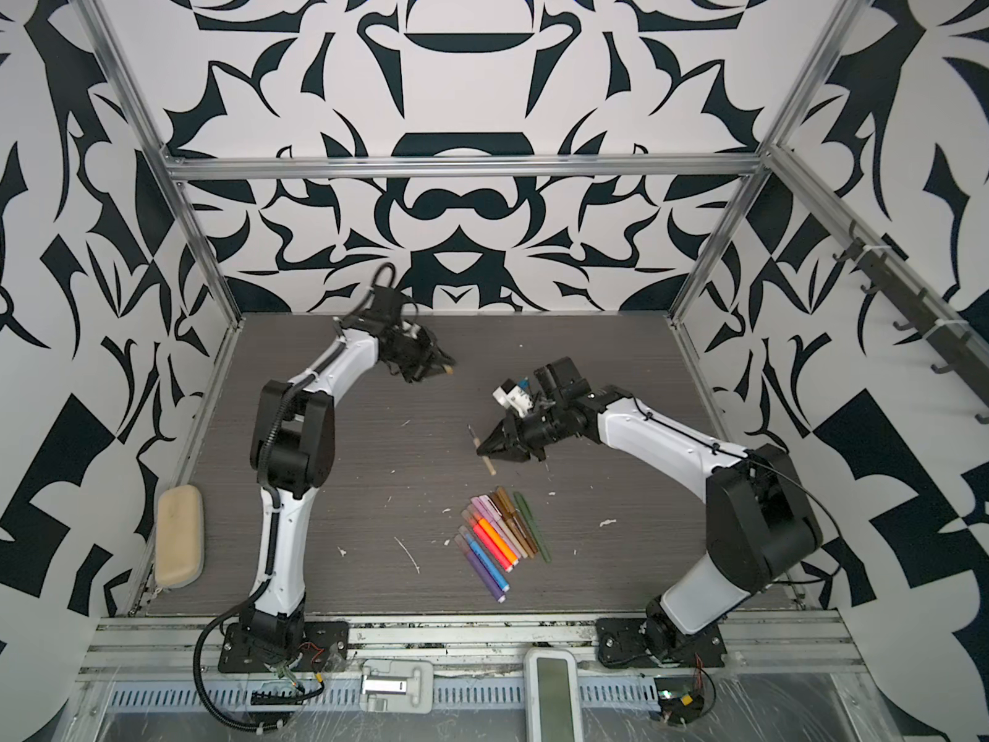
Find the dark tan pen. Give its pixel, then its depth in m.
(504, 498), 0.905 m
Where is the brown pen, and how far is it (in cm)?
(492, 496), 90.9 cm
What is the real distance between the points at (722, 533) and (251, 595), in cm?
59.1
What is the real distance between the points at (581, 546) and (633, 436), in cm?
35.5
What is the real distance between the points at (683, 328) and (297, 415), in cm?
107.9
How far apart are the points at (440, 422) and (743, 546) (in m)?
0.64
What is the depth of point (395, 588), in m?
0.82
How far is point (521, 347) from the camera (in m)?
1.18
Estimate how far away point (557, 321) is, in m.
1.24
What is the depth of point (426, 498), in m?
0.92
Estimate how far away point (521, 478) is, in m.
0.95
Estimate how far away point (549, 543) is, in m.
0.86
